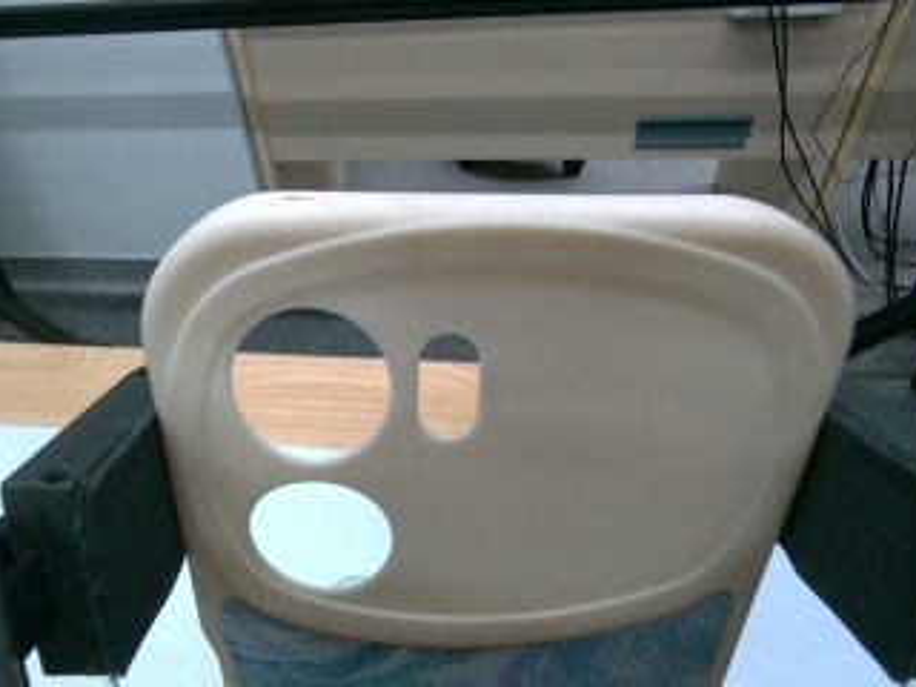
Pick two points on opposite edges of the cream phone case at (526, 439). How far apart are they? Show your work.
Physical size ≈ 8.0 cm
Edges: (167, 439), (811, 439)
Apparent size = 811 - 167 = 644 px
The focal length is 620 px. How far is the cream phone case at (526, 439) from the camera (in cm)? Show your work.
Distance = focal length * physical size / apparent size = 620 * 8.0 / 644 = 7.7 cm
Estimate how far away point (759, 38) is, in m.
1.097
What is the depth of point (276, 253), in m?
0.068
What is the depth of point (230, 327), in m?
0.072
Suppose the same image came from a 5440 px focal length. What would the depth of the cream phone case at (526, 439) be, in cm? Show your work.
Distance = focal length * physical size / apparent size = 5440 * 8.0 / 644 = 67.6 cm
